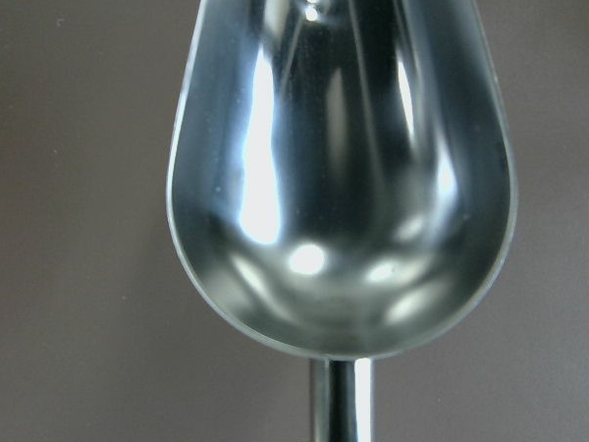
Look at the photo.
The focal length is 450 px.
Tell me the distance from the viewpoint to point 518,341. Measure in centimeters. I'd say 27.3 cm.
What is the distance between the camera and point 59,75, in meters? I'd say 0.296 m.
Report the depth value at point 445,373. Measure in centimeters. Around 27.4 cm.
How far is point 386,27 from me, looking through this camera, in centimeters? About 17.2 cm from the camera.
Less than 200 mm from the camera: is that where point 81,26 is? No.
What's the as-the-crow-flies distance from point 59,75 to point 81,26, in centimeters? Around 3.5 cm, point to point.
